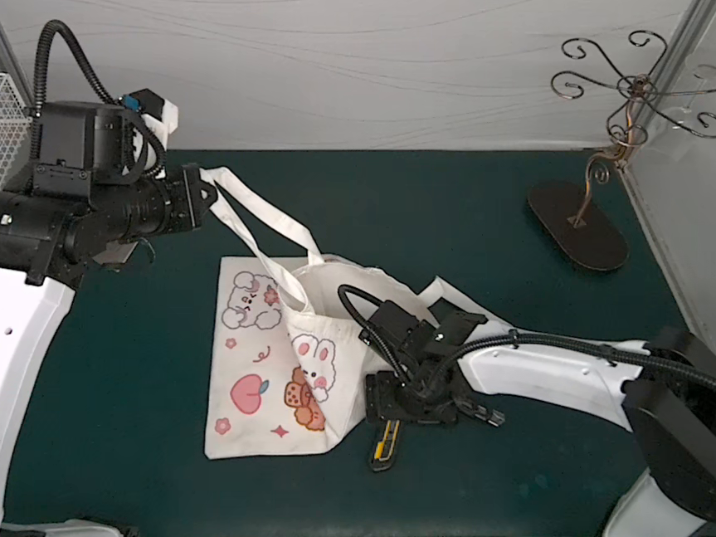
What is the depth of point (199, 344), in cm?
96.0
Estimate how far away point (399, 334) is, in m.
0.711
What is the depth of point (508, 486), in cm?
83.2
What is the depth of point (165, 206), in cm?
59.2
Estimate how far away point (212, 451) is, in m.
0.848
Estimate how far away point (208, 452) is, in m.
0.849
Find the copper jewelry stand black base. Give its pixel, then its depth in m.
(558, 209), 1.111 m
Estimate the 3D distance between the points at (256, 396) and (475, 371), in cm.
40.2
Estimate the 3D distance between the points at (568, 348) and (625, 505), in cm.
20.0
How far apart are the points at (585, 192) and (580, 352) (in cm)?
58.3
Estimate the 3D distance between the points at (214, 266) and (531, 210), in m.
0.591
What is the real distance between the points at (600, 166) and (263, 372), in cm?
64.2
